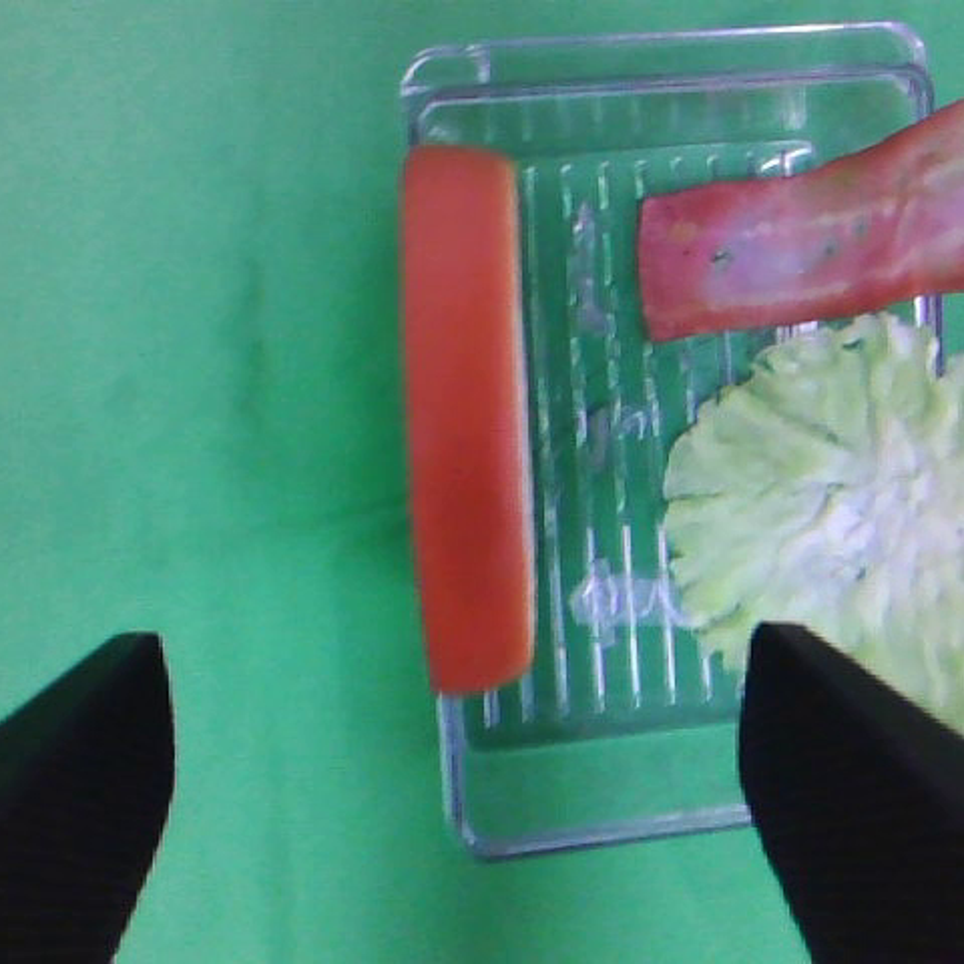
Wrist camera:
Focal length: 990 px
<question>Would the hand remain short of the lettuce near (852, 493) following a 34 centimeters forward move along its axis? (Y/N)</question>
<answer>N</answer>
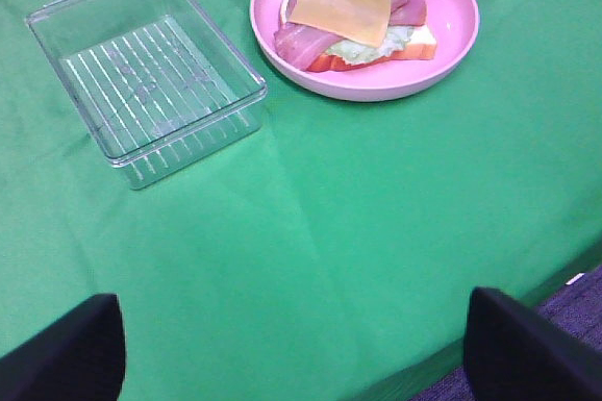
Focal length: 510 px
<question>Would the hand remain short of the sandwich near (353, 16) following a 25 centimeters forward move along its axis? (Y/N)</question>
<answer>Y</answer>
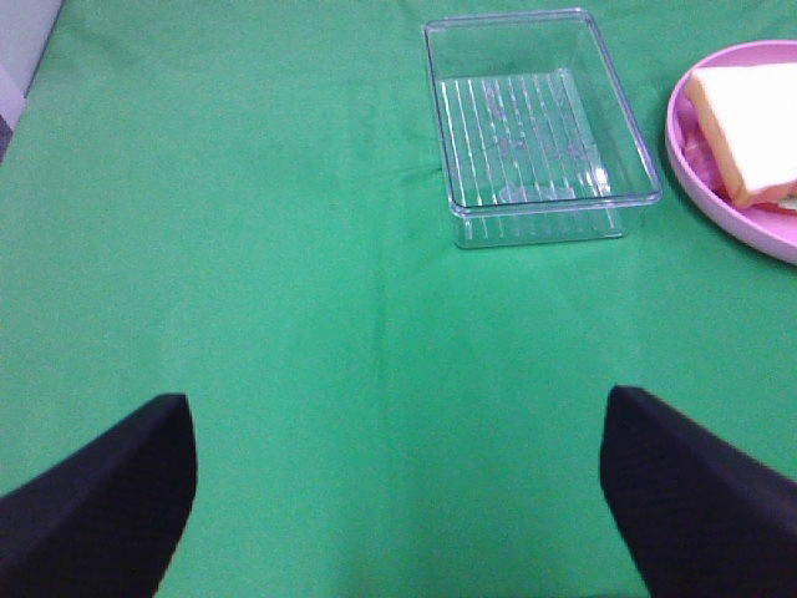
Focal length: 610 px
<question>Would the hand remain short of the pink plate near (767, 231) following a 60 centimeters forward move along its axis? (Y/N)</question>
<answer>N</answer>
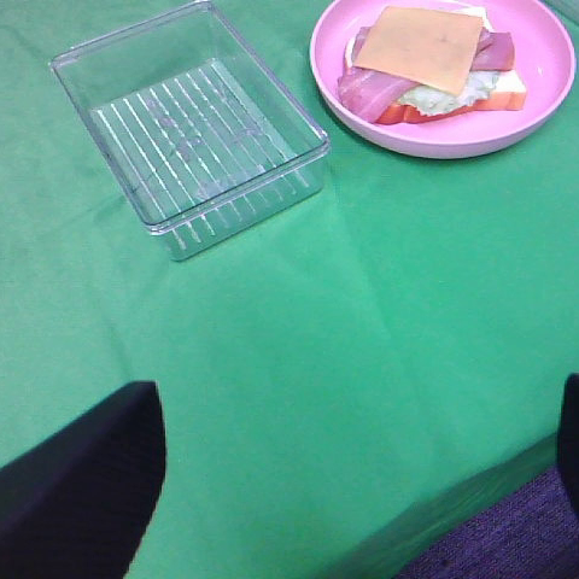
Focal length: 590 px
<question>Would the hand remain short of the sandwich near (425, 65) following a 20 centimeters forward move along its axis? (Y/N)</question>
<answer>Y</answer>
